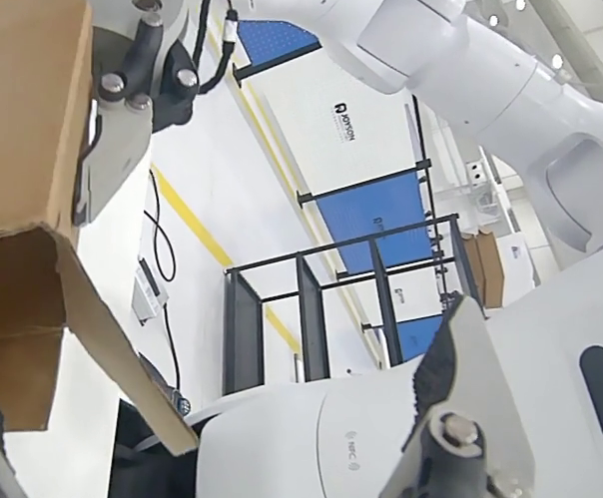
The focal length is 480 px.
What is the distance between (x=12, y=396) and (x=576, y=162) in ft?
1.689

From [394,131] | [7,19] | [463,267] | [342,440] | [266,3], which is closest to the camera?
[7,19]

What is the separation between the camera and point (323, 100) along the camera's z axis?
12.197 feet

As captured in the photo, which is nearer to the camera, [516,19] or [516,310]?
[516,310]

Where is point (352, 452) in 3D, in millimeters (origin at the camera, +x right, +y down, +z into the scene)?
(52, 205, 487)

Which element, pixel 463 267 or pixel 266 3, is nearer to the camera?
pixel 266 3

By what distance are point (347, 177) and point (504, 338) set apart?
381.3 centimetres

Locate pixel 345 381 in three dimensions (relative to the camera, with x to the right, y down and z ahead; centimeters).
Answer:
(5.2, 15.8, 58.2)

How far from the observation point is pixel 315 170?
13.557 ft

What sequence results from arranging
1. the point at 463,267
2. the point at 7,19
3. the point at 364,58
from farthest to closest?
the point at 463,267, the point at 364,58, the point at 7,19

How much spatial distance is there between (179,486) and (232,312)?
152.5 cm

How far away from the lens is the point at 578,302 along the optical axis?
1.365 ft

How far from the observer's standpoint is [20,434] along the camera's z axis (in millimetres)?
311

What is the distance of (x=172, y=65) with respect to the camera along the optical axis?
180mm

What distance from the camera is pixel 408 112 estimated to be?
12.641 feet

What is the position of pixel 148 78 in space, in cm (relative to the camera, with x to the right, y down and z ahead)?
(-5.5, -6.3, 17.0)

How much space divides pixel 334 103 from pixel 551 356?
353.7 cm

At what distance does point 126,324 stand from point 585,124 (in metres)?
0.485

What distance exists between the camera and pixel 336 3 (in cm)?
40.2

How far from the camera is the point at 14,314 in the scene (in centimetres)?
15.4

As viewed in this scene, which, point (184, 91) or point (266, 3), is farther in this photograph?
point (266, 3)

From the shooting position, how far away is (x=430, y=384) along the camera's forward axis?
0.107 meters

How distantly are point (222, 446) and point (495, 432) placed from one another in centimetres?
55.3
